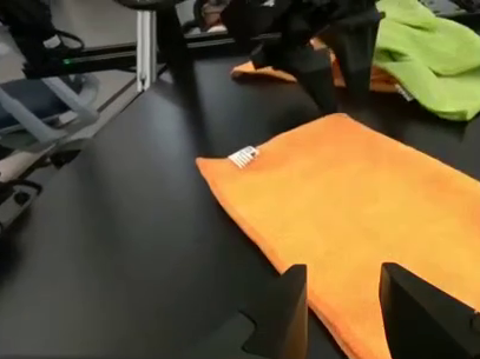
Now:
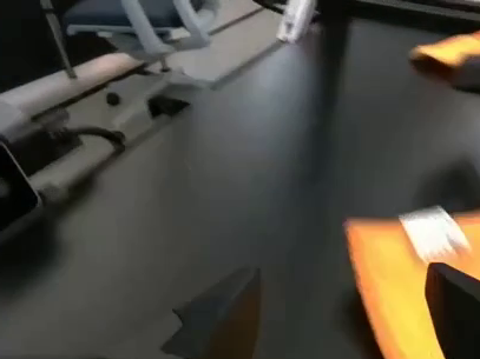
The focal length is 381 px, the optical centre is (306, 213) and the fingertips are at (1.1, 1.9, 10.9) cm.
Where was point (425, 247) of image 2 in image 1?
[242, 163]
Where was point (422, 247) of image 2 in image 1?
[241, 164]
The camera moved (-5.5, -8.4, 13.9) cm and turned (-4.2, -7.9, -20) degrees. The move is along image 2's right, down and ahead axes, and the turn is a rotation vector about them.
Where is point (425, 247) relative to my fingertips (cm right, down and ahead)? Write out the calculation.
In image 1: (242, 163)
Lens distortion: small
Without the rotation = (242, 163) rotated by (4.2, 7.9, 20) degrees = (319, 125)
Parallax in y = 125 - 247 = -122 px
Pixels from centre = 125 - 213 = -88 px
Depth = (focal length * move down - pixels from centre * move ahead) / parallax = (381 * (-8.4) - (-88) * 13.9) / (-122) = (-3200.4 - (-1223.2)) / (-122) = -1977.2 / (-122) = 16.2 cm
Right of the camera = (x - centre x) * depth / focal length = (425 - 306) * 16.2 / 381 = 5.1 cm
Down from the camera = (y - centre y) * depth / focal length = (247 - 213) * 16.2 / 381 = 1.4 cm
From the fingertips = (right, down, depth) - fingertips = (5.1, 1.4, 16.2) - (1.1, 1.9, 10.9) = (4.0, -0.5, 5.3) cm
Would closing now pinch that exact spot? no
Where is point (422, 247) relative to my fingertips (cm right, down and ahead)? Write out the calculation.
In image 1: (241, 164)
Lens distortion: small
Without the rotation = (241, 164) rotated by (4.2, 7.9, 20) degrees = (318, 126)
Parallax in y = 126 - 247 = -121 px
Pixels from centre = 126 - 213 = -87 px
Depth = (focal length * move down - pixels from centre * move ahead) / parallax = (381 * (-8.4) - (-87) * 13.9) / (-121) = (-3200.4 - (-1209.3)) / (-121) = -1991.1 / (-121) = 16.5 cm
Right of the camera = (x - centre x) * depth / focal length = (422 - 306) * 16.5 / 381 = 5.0 cm
Down from the camera = (y - centre y) * depth / focal length = (247 - 213) * 16.5 / 381 = 1.5 cm
From the fingertips = (right, down, depth) - fingertips = (5.0, 1.5, 16.5) - (1.1, 1.9, 10.9) = (3.9, -0.4, 5.6) cm
Would closing now pinch that exact spot? no
